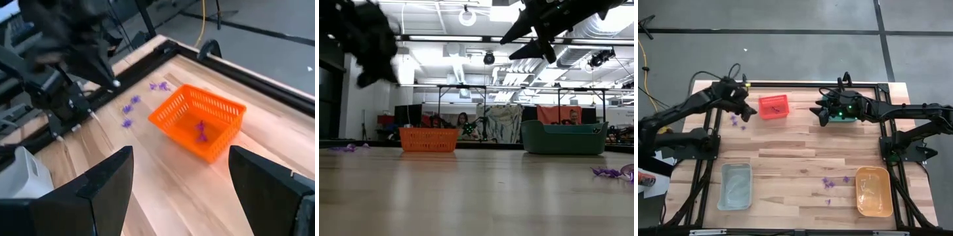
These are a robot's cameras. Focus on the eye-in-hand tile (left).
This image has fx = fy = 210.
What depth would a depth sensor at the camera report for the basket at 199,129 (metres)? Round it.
0.42
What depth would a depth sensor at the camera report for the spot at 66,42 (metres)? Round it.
0.31
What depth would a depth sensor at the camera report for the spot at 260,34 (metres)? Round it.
1.97
